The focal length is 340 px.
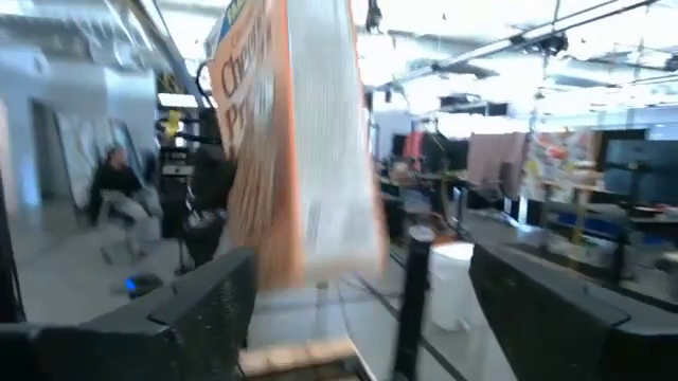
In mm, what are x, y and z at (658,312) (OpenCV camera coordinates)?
(60, 22, 64)

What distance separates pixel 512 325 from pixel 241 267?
2.79 inches

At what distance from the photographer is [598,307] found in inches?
2.56

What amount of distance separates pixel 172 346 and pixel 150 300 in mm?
12

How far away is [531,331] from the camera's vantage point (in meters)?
0.080

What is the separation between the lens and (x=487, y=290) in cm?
9.7

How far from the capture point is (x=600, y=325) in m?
0.062

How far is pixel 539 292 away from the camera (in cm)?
7.7

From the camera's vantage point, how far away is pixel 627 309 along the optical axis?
64mm

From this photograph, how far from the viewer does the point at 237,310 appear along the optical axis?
89 millimetres

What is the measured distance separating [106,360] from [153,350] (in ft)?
0.034

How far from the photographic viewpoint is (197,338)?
69mm

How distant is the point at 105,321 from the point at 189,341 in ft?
0.049

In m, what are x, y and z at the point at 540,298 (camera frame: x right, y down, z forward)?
(0.046, 0.024, 0.076)

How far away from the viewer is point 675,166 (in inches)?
81.90

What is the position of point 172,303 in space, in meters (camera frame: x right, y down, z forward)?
(-0.031, 0.021, 0.065)
